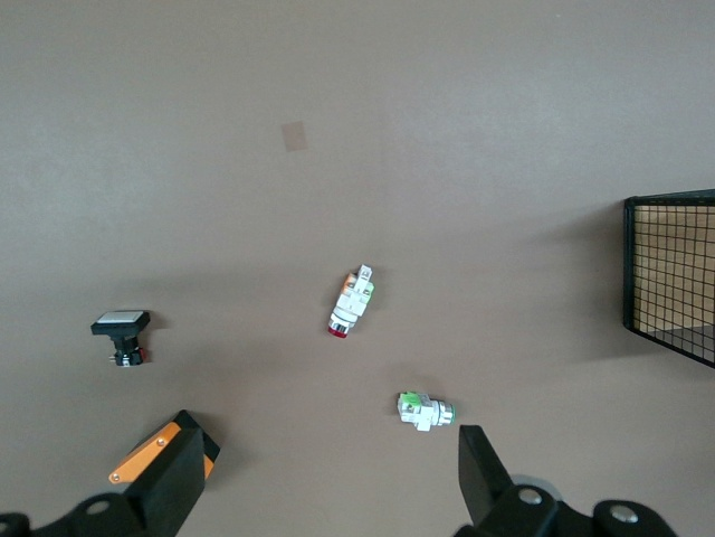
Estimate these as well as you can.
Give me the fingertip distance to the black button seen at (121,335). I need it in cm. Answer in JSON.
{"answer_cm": 38.7}
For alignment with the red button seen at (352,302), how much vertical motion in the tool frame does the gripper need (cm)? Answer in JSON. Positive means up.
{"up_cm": 0.5}
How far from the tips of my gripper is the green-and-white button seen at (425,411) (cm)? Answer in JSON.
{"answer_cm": 34.7}
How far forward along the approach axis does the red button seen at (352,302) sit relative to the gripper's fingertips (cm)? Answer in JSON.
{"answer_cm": 30.1}
